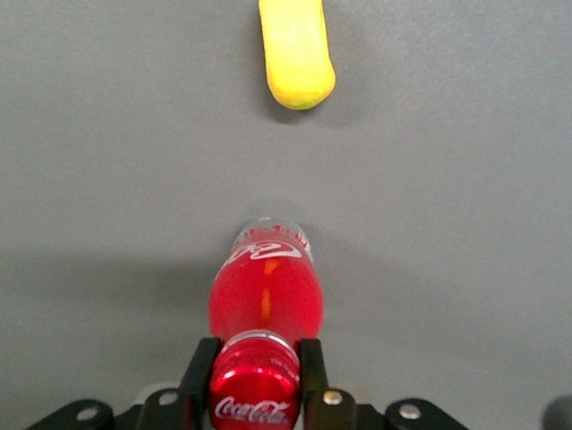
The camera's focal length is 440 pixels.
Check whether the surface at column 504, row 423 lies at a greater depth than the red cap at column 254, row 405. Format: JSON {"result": true}
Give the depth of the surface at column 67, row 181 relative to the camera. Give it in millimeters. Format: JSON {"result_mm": 319}
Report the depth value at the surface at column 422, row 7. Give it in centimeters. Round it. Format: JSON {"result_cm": 30}
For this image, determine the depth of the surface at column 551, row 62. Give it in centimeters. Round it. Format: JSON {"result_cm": 31}
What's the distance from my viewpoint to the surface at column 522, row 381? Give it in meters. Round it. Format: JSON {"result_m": 0.35}
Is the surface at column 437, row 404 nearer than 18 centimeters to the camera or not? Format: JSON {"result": false}
